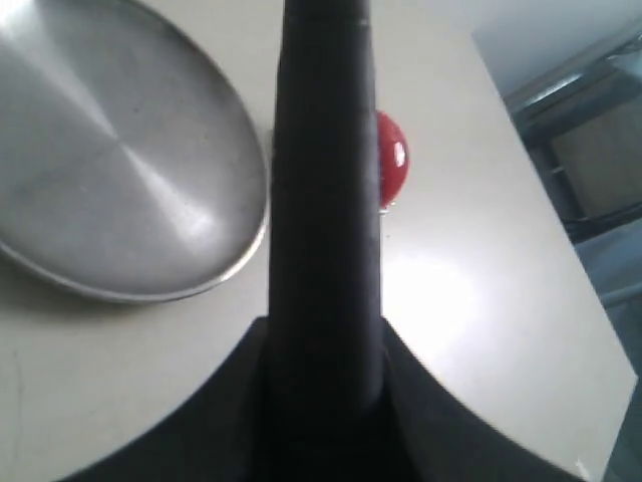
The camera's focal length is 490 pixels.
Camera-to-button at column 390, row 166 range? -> Around 379 mm
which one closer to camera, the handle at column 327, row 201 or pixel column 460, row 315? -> The handle at column 327, row 201
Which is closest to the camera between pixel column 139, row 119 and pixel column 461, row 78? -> Pixel column 139, row 119
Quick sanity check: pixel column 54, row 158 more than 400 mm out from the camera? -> No
